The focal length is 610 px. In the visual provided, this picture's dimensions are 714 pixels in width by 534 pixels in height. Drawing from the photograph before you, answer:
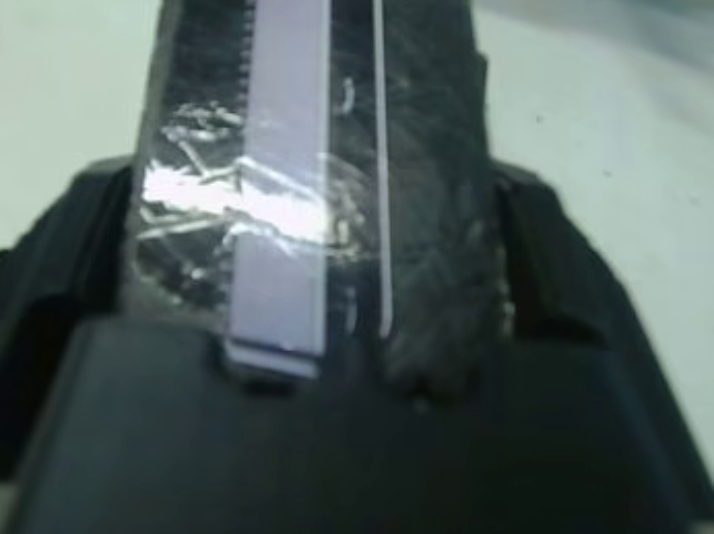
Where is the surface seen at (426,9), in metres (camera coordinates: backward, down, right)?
(-0.097, -0.042, 0.011)

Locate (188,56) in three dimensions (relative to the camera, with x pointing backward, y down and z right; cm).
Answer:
(-9.0, -3.3, -2.6)

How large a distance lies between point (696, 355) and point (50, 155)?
20.0 centimetres

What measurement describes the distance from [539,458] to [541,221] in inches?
1.82

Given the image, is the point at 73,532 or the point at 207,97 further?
the point at 207,97

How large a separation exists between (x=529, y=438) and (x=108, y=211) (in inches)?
2.53

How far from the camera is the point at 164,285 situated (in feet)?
0.255

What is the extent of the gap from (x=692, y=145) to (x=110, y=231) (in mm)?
247

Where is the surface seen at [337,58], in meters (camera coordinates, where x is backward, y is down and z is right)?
(-0.092, -0.032, -0.003)

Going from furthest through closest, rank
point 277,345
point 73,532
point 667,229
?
point 667,229, point 277,345, point 73,532

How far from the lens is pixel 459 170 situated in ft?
0.289

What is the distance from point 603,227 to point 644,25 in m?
0.139

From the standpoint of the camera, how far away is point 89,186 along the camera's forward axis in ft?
0.292

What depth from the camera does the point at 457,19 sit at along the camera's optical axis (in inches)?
3.82

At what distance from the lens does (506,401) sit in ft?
0.186

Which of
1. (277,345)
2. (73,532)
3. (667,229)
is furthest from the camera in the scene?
(667,229)

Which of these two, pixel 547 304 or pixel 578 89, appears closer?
pixel 547 304

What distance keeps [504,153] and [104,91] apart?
136 millimetres

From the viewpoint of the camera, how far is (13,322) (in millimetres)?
69

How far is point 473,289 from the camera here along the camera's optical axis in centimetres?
8.2

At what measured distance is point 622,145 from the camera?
0.243 metres

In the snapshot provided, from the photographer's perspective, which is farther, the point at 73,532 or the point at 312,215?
the point at 312,215

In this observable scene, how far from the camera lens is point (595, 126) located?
0.243 meters
